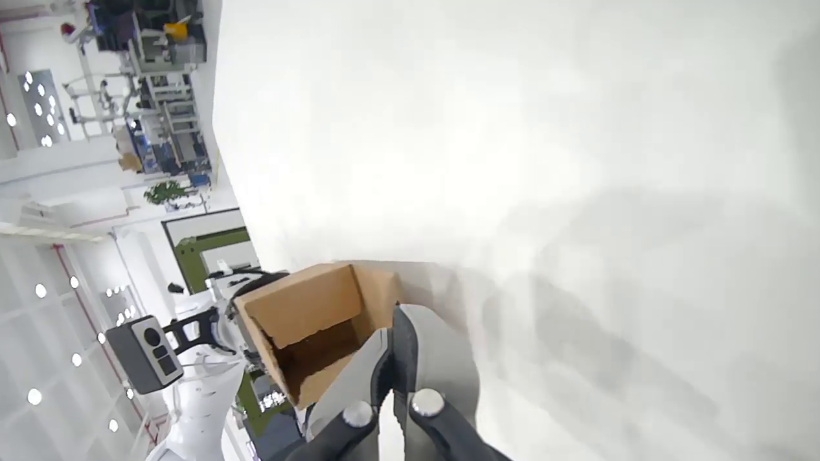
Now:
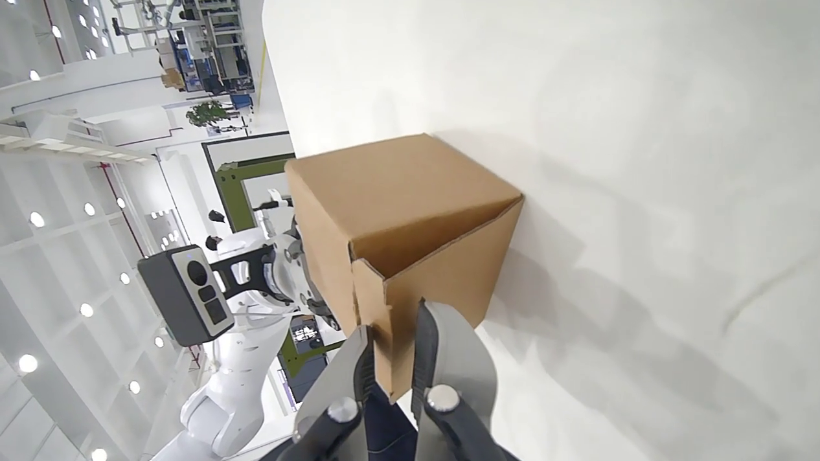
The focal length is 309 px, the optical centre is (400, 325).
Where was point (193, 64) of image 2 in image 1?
[150, 148]
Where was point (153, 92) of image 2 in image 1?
[109, 175]
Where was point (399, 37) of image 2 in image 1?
[301, 153]
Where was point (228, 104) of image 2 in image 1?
[187, 183]
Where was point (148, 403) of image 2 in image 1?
out of view
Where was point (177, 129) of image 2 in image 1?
[134, 208]
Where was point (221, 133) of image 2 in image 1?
[180, 210]
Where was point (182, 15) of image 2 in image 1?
[139, 105]
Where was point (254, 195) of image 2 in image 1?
[211, 265]
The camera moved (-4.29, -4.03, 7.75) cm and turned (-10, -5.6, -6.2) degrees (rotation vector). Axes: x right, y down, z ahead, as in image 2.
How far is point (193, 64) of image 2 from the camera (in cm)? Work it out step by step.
In image 1: (150, 148)
Lens distortion: too large to triangulate
Depth by eye ≈ 429.8 cm
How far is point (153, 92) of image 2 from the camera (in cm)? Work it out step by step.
In image 1: (109, 175)
Lens distortion: too large to triangulate
Depth by eye ≈ 458.0 cm
